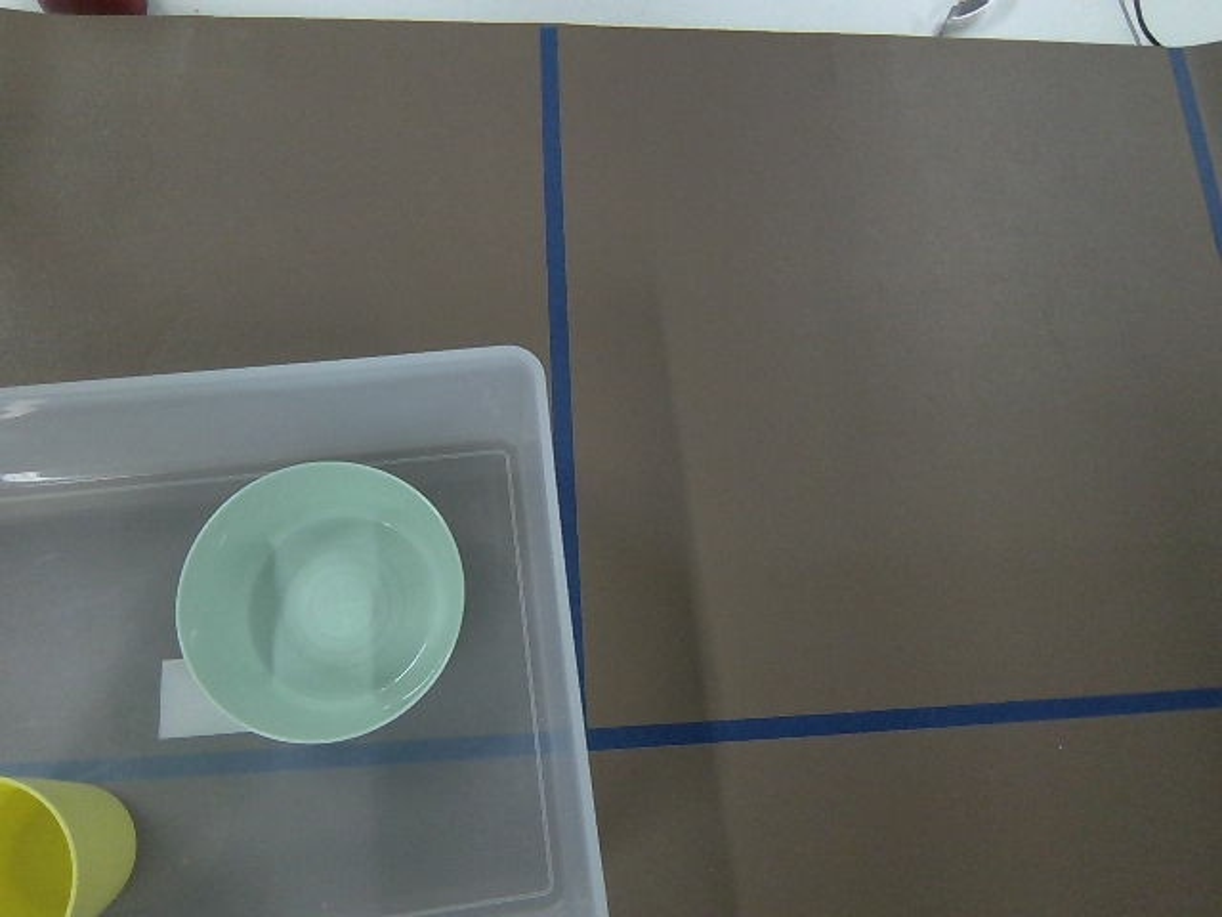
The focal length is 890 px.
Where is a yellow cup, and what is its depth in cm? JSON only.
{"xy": [86, 879], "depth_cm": 32.2}
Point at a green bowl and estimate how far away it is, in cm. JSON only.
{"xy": [319, 583], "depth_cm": 42.5}
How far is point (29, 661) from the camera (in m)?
0.403
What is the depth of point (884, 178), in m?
0.515
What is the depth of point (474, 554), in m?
0.437
